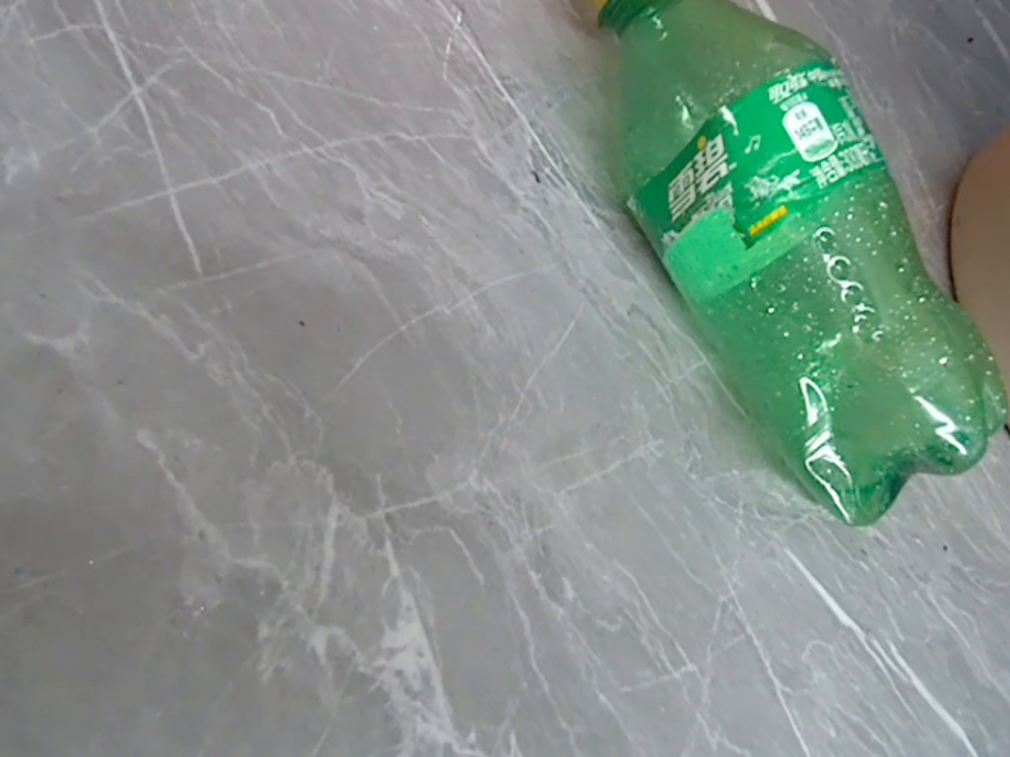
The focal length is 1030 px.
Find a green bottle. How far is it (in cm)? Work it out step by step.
Pixel: (753, 172)
Edge pixels: (665, 264), (877, 144)
Size in the image = √((877 − 665)² + (264 − 144)²) = 244 px
Actual size ≈ 5.9 cm
Distance from the camera = focal length × actual size ÷ size in the image = 1030 × 5.9 ÷ 244 = 24.9 cm
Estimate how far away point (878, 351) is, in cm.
24.6
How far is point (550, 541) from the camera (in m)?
0.24
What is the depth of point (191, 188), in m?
0.23
